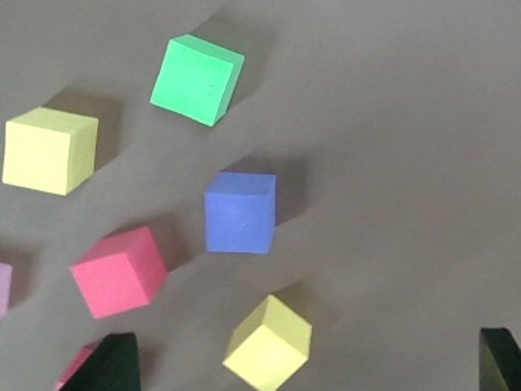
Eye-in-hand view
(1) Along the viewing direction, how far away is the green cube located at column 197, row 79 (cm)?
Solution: 51.1 cm
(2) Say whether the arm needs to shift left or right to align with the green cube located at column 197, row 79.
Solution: left
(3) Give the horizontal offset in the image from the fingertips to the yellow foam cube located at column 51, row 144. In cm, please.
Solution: left: 25.6 cm
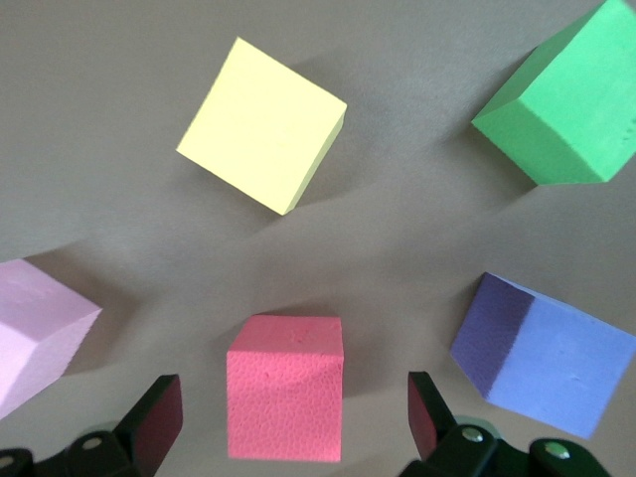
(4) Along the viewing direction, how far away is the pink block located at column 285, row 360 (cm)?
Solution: 19.5 cm
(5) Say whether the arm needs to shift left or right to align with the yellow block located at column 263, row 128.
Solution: left
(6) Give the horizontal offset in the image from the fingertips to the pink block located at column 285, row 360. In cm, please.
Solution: left: 0.6 cm
